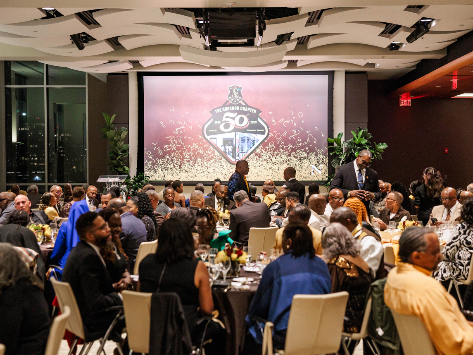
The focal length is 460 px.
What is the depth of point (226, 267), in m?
3.574
